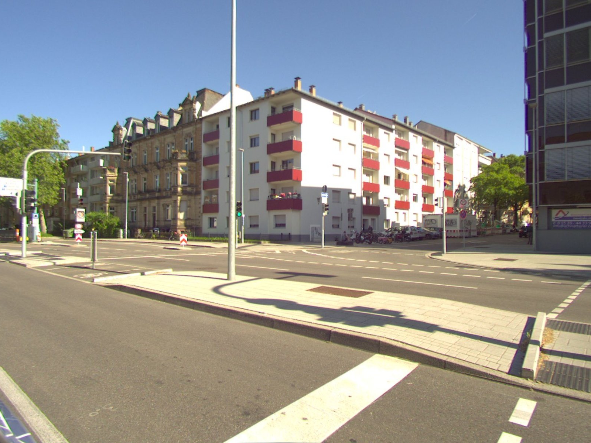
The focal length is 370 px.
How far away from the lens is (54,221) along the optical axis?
2822 inches

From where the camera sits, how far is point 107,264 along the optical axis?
1512cm

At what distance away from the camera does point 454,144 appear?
212ft

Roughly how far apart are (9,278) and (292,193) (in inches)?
1072

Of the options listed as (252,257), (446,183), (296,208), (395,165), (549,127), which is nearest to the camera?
(252,257)

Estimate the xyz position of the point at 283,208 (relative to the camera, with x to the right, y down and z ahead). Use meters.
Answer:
(-1.20, -1.27, 35.42)

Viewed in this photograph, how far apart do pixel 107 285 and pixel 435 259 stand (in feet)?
50.6

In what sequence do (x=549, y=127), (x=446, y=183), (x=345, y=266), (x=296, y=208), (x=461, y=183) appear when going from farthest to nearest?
(x=461, y=183) → (x=446, y=183) → (x=296, y=208) → (x=549, y=127) → (x=345, y=266)

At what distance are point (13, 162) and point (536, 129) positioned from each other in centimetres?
6780

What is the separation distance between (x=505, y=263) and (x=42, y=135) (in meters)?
67.6

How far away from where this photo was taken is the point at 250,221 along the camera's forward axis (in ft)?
127

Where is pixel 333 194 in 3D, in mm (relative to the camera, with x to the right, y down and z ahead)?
(4158, -2881, 40123)

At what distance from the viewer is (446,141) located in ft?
213

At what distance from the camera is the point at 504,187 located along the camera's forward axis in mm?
59459

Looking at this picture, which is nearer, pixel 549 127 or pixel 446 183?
pixel 549 127

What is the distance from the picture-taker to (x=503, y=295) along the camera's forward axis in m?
8.16

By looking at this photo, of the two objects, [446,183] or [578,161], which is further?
[446,183]

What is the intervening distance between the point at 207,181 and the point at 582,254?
3569 centimetres

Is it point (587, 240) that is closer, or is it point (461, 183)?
point (587, 240)

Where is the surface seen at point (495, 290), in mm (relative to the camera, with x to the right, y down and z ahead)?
(4730, 1586, 8849)

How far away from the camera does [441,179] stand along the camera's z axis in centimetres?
6011

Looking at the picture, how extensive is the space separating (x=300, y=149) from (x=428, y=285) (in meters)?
27.6

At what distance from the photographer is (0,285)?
9.78 m
